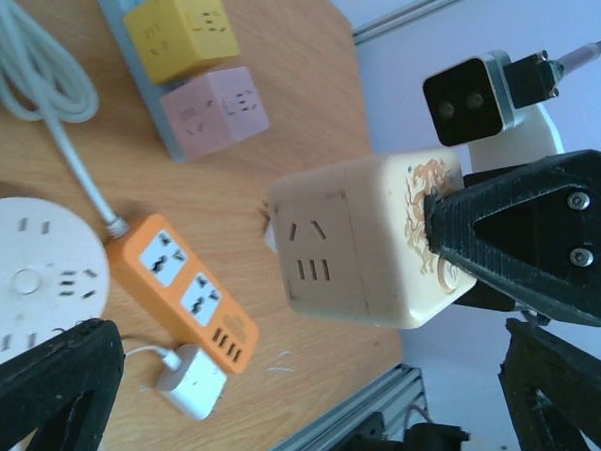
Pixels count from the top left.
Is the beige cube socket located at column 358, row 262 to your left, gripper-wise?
Nope.

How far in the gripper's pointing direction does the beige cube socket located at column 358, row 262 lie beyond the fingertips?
3.7 cm ahead.

